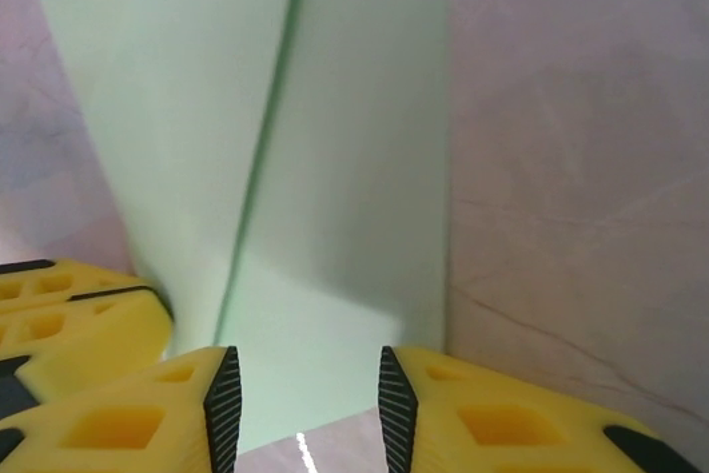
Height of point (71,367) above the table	33 millimeters
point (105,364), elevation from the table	26 millimeters
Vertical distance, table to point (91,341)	27 millimeters
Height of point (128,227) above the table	0 millimeters
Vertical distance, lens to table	67 millimeters
